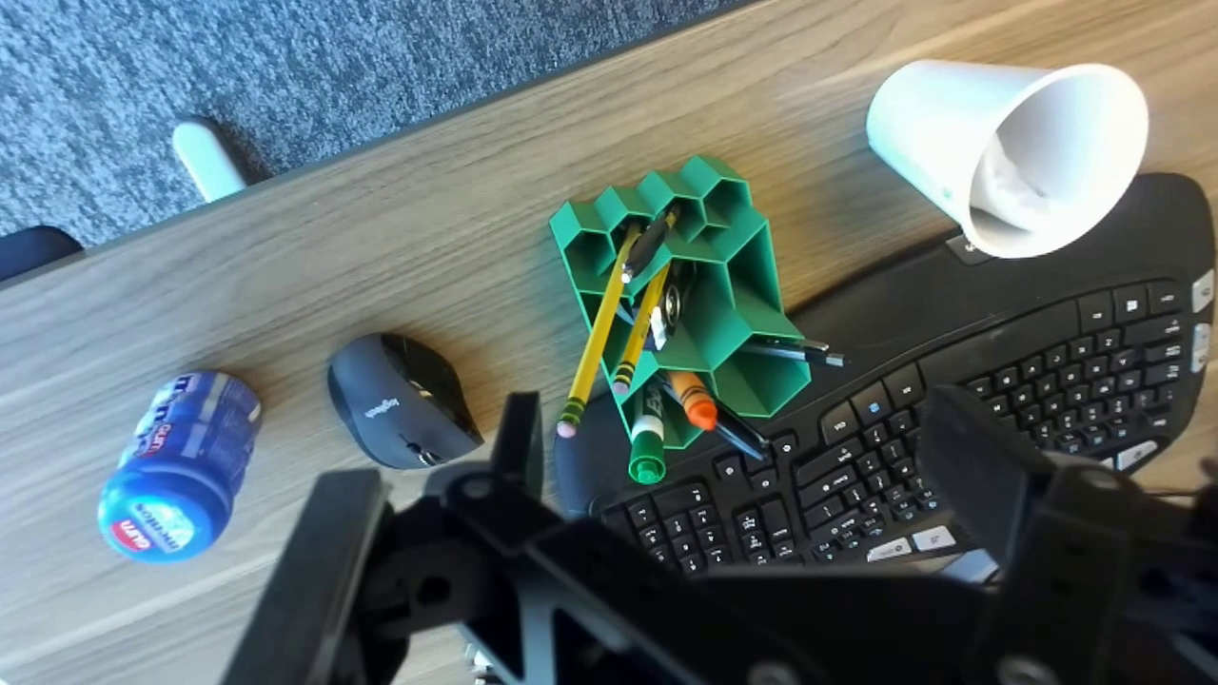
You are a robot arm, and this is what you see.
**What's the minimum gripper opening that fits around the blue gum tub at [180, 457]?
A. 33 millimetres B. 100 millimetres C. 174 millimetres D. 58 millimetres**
D. 58 millimetres

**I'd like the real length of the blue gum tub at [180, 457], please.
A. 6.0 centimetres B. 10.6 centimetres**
B. 10.6 centimetres

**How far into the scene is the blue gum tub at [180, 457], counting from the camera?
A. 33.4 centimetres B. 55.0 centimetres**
A. 33.4 centimetres

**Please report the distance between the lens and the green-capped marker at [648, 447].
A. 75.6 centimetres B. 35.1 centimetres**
B. 35.1 centimetres

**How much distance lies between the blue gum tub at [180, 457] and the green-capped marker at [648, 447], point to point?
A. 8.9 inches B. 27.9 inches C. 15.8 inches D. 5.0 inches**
A. 8.9 inches

